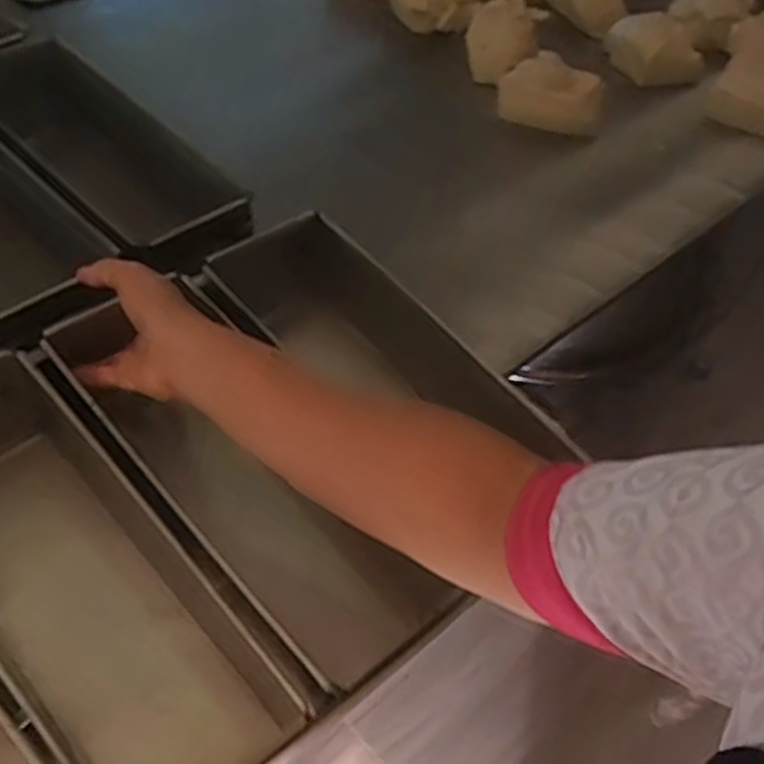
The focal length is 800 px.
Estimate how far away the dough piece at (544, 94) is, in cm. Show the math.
Edge pixels: (496, 94), (604, 94)
True size ≈ 12.0 cm
Size in pixels = 604 - 496 = 108 px
Distance from the camera = focal length · true size / size in pixels = 800 · 12.0 / 108 = 88.9 cm
